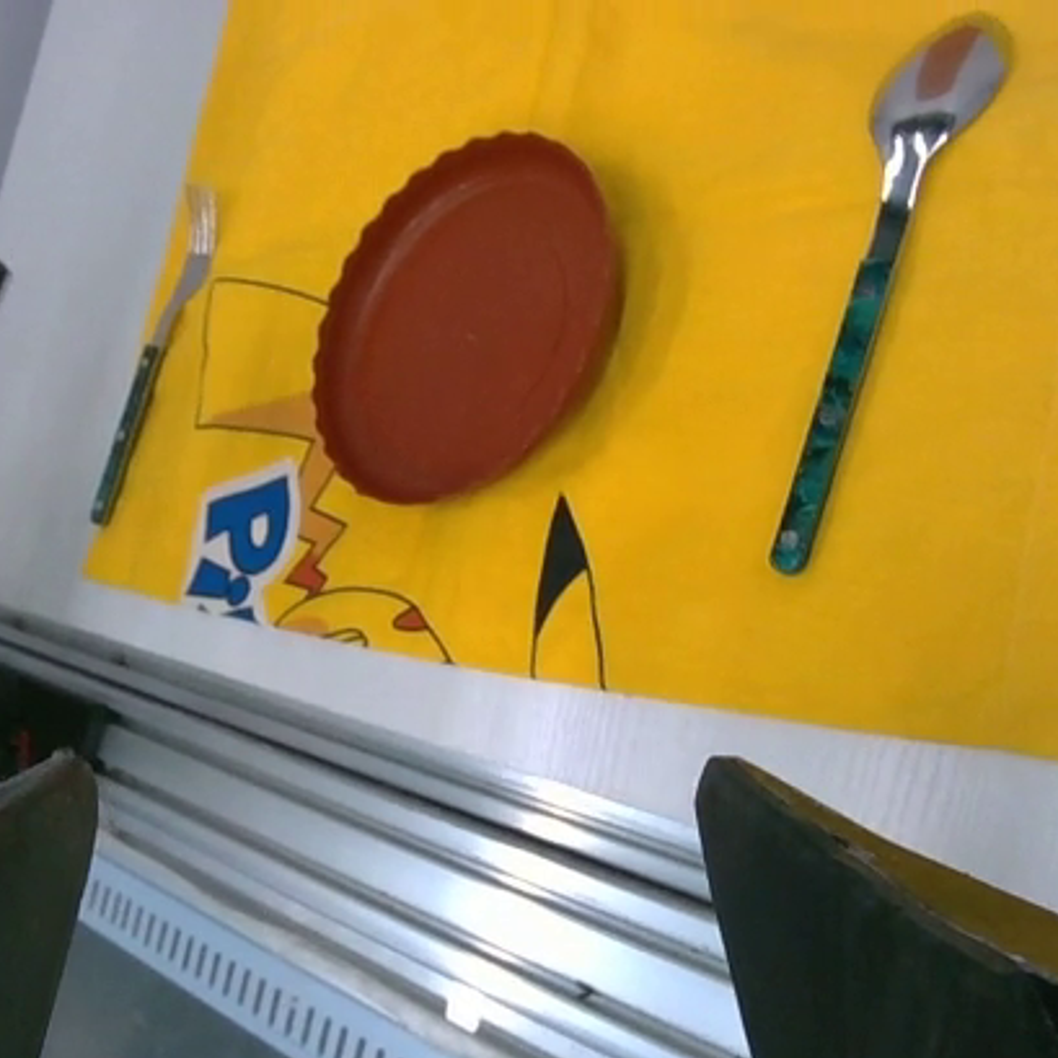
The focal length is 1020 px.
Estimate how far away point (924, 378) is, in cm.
34.6
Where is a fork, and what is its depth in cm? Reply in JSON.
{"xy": [203, 205], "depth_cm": 62.6}
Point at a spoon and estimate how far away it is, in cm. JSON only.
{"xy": [945, 84], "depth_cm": 35.7}
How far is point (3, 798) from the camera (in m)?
0.12
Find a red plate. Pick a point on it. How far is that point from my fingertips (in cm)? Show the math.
Where the fingertips would meet: at (393, 767), depth ≈ 14.9 cm
Red plate: at (474, 309), depth ≈ 47.2 cm
Ahead = object depth - fingertip depth = 47.2 - 14.9 = 32.3 cm
Right of the fingertips ≈ 3.0 cm
Down from the fingertips ≈ -17.0 cm
Total distance = √(ahead² + right² + down²) = √(32.3² + 3.0² + (-17.0)²) = 36.6 cm
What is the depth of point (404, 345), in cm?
49.6
